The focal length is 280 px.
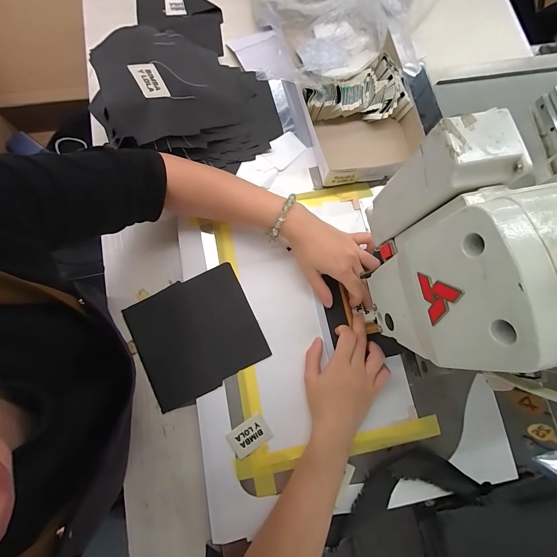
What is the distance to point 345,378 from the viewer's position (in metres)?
0.34

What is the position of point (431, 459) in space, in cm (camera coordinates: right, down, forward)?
(19.3, 22.8, 36.4)

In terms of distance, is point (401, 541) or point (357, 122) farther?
point (357, 122)

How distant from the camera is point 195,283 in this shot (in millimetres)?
388

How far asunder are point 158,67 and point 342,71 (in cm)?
28.2

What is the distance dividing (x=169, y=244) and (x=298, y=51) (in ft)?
1.30

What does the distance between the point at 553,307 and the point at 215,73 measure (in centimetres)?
51.9

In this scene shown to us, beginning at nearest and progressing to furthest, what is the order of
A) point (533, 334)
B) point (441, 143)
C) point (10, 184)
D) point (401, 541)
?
1. point (533, 334)
2. point (441, 143)
3. point (10, 184)
4. point (401, 541)

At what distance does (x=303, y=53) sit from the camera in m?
0.47

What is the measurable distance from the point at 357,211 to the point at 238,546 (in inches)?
18.05

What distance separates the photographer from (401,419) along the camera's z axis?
0.37 meters

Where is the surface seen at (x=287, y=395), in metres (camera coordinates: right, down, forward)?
(0.011, 0.153, 0.370)

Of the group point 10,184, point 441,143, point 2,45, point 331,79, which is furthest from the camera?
point 2,45

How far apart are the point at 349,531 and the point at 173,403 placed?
26.0 cm

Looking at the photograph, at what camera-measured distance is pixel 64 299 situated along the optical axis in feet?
0.82

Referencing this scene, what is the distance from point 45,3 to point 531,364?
0.97 metres

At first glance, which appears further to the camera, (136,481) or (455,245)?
(136,481)

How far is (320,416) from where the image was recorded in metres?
0.33

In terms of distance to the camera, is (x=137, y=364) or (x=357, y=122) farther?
(x=357, y=122)

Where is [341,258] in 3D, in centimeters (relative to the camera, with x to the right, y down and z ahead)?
(7.7, -2.5, 34.7)

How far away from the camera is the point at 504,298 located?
151mm

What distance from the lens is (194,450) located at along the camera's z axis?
36.0 centimetres

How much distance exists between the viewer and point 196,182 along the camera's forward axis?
0.33 meters
